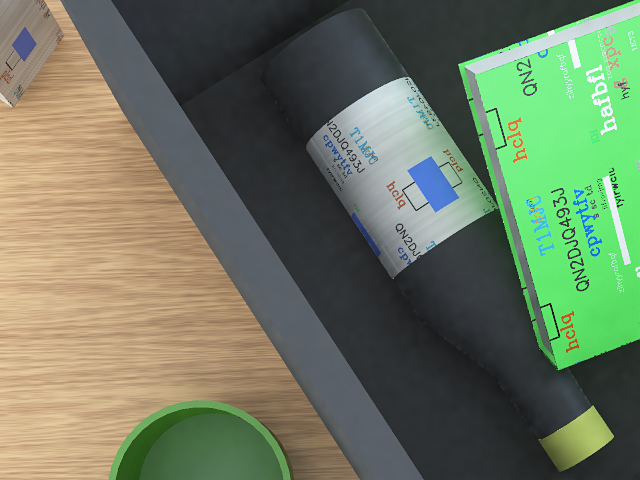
Estimate how far from the lens the bottle at column 425, row 217 is. (Unit: centimeters) No need to be exact.
64cm
Find the distance between the point at column 557, row 461 and the camera. (Unit: centimeters) No need to be exact.
64cm
Say the depth of the point at column 138, row 74. (Unit: centimeters) No need to be exact.
48cm
Say the depth of the point at column 263, row 454. (Unit: centimeters) No need to be exact.
68cm
